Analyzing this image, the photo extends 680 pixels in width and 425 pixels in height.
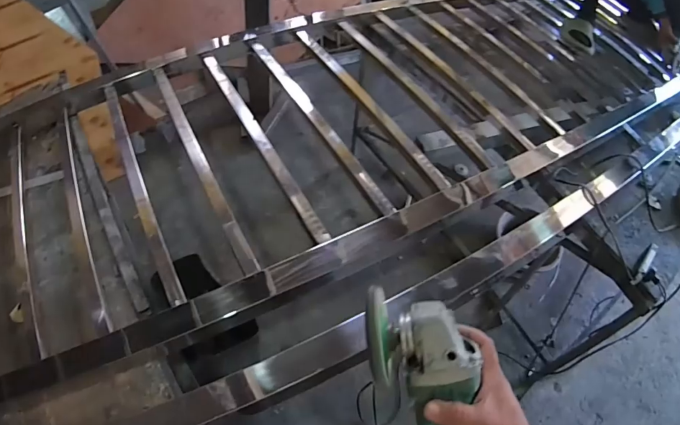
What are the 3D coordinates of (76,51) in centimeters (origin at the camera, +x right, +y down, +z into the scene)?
(-103.7, -64.8, 145.5)

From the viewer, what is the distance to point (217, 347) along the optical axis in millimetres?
1131

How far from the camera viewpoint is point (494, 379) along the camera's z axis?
403mm

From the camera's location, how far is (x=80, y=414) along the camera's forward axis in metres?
0.556

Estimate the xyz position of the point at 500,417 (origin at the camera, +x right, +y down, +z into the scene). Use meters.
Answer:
(0.154, 0.191, 0.366)

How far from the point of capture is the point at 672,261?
2.924 feet

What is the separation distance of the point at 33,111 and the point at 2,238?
1.339 ft

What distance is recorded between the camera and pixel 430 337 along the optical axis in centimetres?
38.9

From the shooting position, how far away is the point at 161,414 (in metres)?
0.506

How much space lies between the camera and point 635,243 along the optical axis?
35.64 inches

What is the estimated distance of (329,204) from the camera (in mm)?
1666

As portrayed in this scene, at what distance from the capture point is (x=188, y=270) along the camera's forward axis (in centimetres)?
121.7

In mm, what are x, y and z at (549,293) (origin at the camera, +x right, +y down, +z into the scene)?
(805, 307, 1543)

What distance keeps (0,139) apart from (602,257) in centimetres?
148.2
